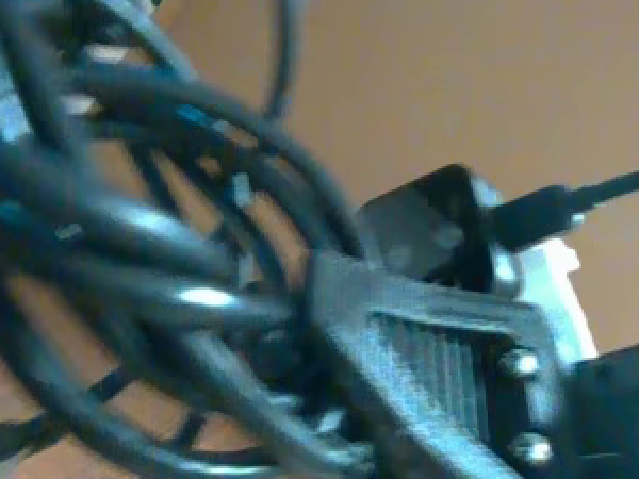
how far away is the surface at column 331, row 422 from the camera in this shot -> 0.115 m.
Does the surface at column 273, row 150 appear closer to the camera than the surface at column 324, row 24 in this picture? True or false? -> True.
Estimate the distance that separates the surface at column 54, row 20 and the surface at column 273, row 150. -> 0.046 m.
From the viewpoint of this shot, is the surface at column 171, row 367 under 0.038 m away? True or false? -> False.
